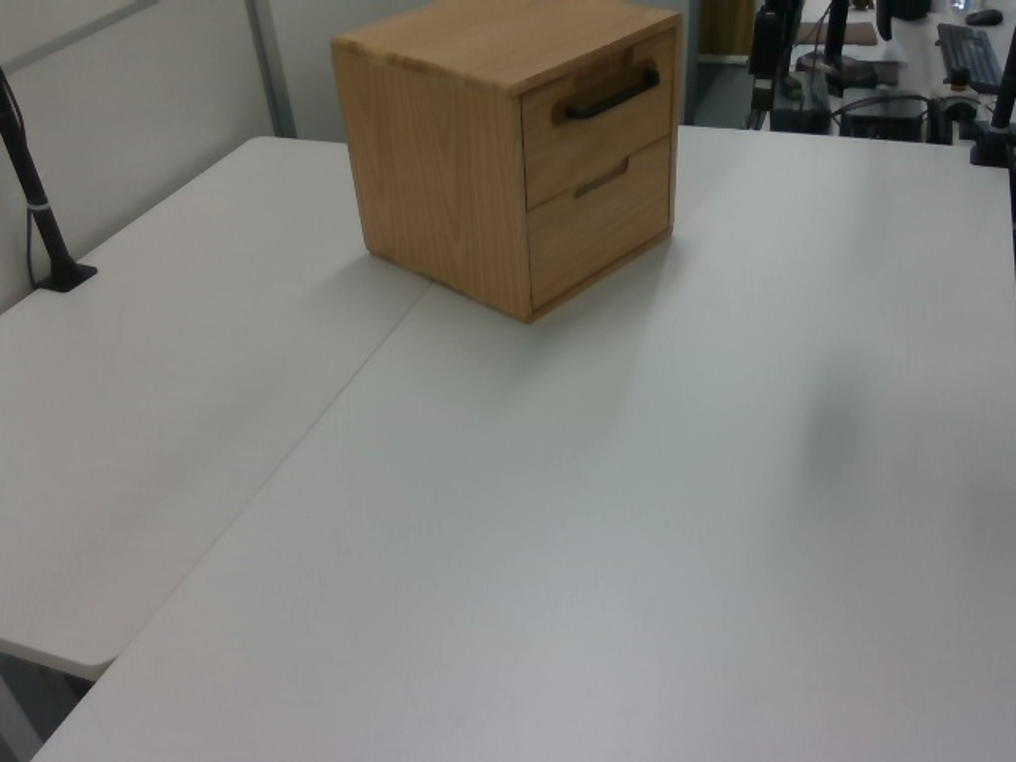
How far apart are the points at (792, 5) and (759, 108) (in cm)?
10.4
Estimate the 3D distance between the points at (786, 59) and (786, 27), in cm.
9.4
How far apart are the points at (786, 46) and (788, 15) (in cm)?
3.1
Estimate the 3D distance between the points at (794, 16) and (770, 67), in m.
0.062
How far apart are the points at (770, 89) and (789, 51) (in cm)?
9.3
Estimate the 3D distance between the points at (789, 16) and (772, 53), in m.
0.054
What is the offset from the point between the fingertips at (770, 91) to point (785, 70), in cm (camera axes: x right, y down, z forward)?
2.2, -3.0, 2.4
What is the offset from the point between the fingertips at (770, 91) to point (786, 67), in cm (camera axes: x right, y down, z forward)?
2.3, -3.2, 2.2
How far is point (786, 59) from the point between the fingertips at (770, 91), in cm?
4.8
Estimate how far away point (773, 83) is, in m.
0.978
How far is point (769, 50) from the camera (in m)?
0.937
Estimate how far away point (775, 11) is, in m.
0.939
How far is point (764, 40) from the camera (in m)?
0.936
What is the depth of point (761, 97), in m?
0.985
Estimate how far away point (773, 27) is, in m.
0.925
